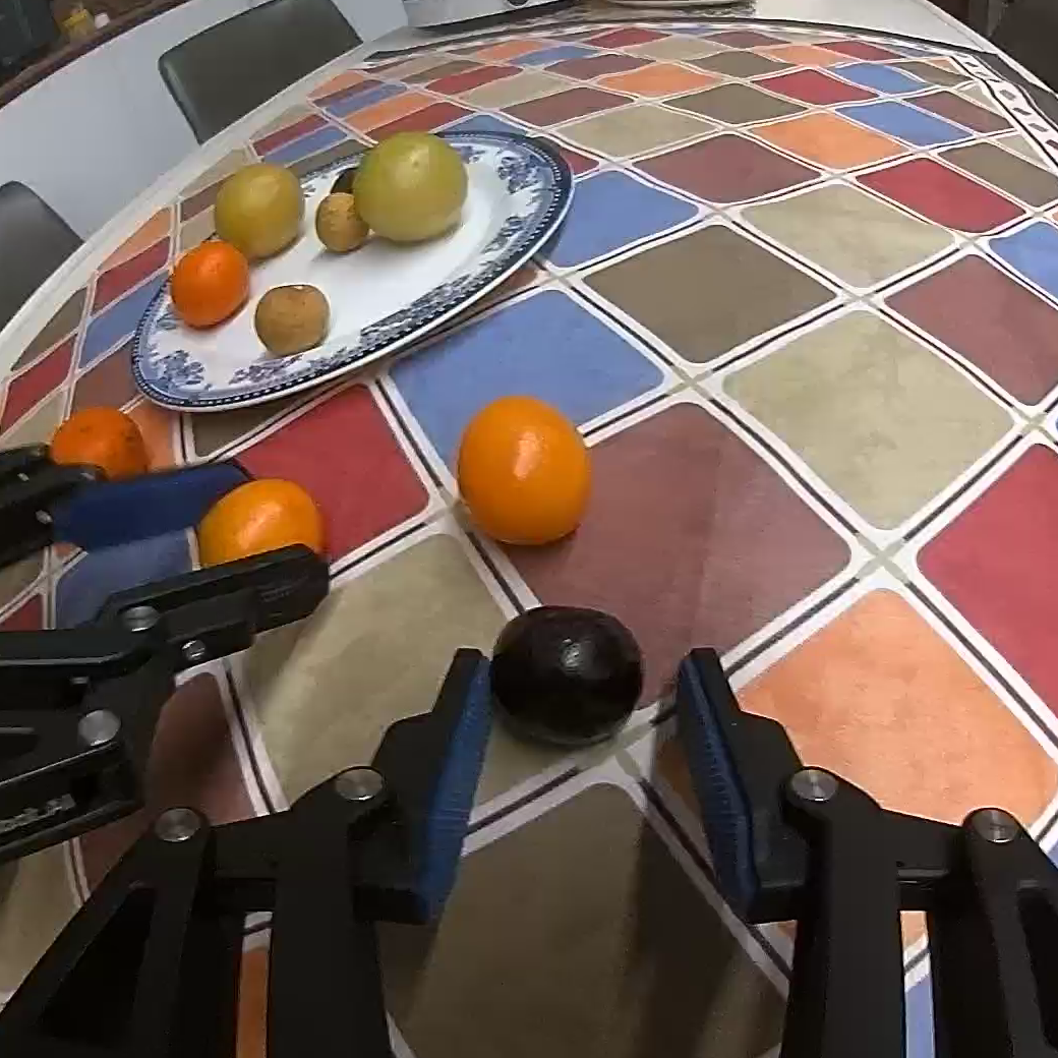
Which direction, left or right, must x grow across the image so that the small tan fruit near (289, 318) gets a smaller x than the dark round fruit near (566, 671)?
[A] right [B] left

[A]

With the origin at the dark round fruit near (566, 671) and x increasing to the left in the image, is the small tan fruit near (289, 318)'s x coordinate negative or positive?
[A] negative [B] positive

[B]

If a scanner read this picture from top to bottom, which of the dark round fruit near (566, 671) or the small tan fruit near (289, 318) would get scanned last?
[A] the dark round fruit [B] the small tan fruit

[A]

